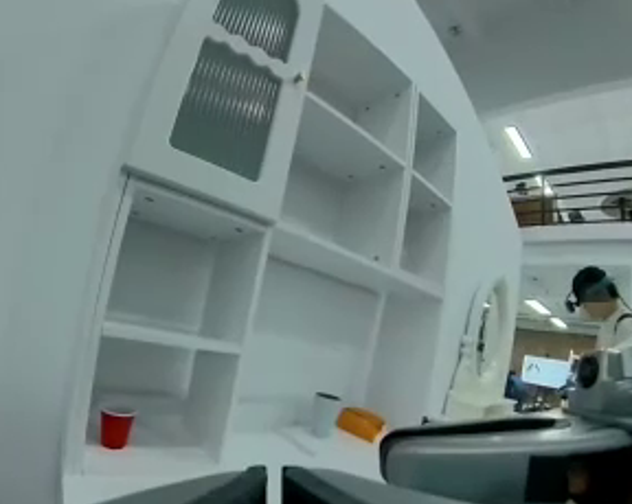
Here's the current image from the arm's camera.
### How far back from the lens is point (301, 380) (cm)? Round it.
97 cm

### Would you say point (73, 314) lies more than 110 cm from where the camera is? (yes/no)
no

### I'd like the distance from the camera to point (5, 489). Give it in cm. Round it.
41 cm

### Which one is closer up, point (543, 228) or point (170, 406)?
point (170, 406)

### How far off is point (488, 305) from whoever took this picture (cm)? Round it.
191 cm

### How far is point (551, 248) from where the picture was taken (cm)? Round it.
400 cm

